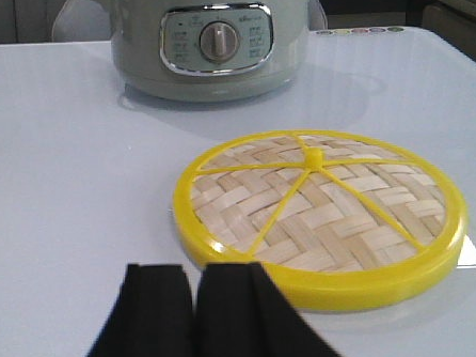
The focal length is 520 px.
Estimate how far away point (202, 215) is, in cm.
38.9
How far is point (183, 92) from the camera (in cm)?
58.3
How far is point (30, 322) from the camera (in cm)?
33.4
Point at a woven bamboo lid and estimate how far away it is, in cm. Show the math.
Position in the image: (320, 216)
Opposite edges: (176, 220), (466, 220)
Span in pixels = 466 - 176 = 290 px
True span: about 20.5 cm
Depth = focal length * true span / span in pixels = 520 * 20.5 / 290 = 36.8 cm
